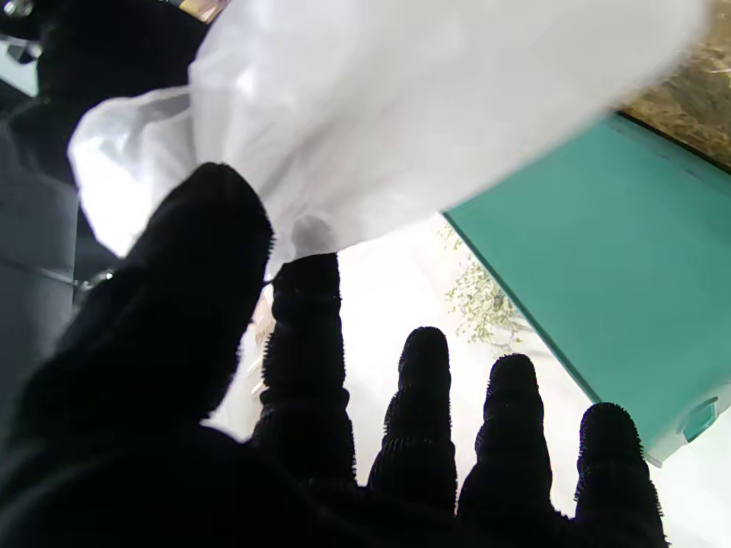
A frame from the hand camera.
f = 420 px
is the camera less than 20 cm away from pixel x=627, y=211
nope
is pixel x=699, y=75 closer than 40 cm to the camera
yep
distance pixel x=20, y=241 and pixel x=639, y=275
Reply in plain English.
My estimate is 326.0 cm.
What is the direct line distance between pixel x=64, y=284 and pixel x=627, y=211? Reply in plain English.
Around 309.7 cm, point to point.
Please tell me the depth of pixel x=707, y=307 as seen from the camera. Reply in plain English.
20.7 cm, roughly.
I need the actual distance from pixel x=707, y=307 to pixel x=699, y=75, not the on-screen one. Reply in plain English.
I get 11.8 cm.
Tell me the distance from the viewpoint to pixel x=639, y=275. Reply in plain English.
Somewhere near 23.1 cm.
